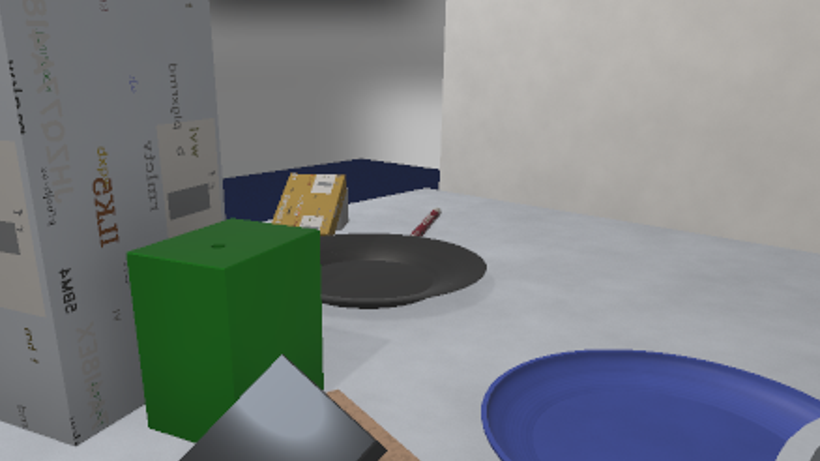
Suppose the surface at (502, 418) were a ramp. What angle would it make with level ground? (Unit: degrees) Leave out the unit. 29
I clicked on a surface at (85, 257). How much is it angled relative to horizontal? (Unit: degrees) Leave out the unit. 90
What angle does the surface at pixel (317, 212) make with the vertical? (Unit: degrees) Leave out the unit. 64
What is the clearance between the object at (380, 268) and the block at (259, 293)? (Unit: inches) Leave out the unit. 2.7
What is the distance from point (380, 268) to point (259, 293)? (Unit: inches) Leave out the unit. 9.2
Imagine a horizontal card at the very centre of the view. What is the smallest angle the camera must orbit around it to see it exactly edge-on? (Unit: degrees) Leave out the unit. 14
